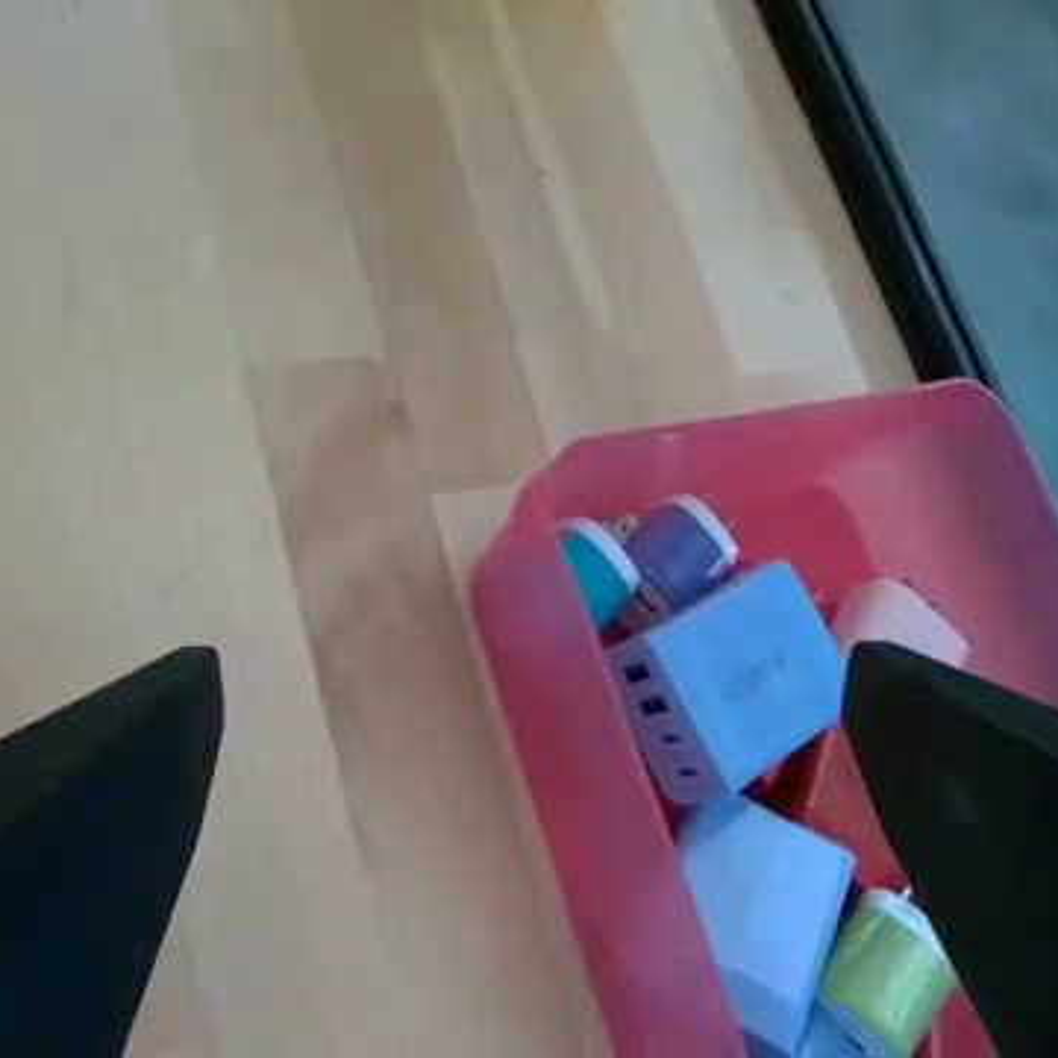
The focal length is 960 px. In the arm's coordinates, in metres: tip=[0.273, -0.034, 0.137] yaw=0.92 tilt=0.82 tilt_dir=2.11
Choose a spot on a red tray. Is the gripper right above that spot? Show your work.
Red tray: pixel (1006, 498)
Spot straight below the gripper: (272, 816)
Error right in the picture: about 0.225 m
Error up in the picture: about 0.104 m
Picture right, in the arm's axes = (cos(yaw), sin(yaw)) = (cos(0.92), sin(0.92)) = (0.606, 0.796)
Picture up, in the arm's axes = (-sin(yaw), cos(yaw)) = (-0.796, 0.606)
Move = error right * picture right + error up * picture up = 0.225 * (0.606, 0.796) + 0.104 * (-0.796, 0.606) = (0.054, 0.242) m
New position = tip + move = (0.273, -0.034) + (0.054, 0.242) = (0.327, 0.208) m
Length of the move = sqrt(0.054^2 + 0.242^2) = 0.248 m
Lined up (within 0.02 m)? 0.248 >= 0.02, so no
